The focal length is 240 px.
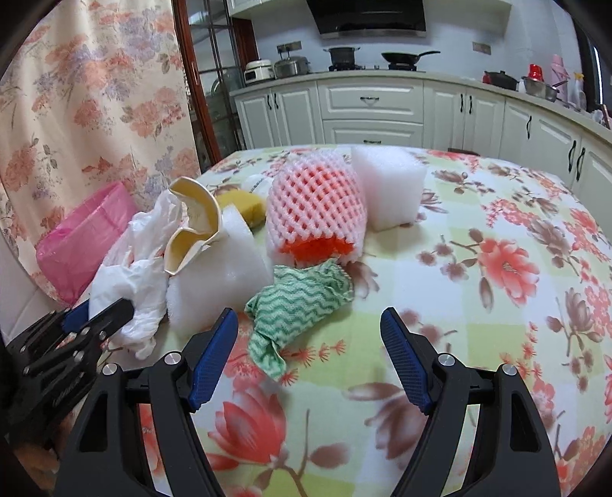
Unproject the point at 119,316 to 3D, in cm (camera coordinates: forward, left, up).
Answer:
(12.5, 13.5, -4.6)

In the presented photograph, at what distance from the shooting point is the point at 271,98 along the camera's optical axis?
5.043ft

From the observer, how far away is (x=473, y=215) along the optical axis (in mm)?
219

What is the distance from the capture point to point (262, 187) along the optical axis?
0.271m

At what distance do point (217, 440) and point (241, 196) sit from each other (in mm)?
236

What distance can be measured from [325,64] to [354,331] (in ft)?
7.391

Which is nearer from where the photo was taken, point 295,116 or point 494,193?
point 494,193

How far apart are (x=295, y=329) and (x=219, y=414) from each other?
0.252 feet

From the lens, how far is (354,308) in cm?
16.3

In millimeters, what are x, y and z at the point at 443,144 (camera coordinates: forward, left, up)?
(1283, -924, 736)

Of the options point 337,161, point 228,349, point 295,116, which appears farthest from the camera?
point 295,116

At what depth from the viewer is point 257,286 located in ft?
0.545

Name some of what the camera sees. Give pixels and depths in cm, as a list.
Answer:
- green cloth [298,302]: 13.8 cm

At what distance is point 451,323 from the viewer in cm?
13.7

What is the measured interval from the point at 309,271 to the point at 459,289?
0.119m

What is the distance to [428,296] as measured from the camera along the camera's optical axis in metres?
0.157

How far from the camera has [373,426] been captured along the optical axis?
0.101 metres

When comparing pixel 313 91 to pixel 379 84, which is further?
pixel 313 91
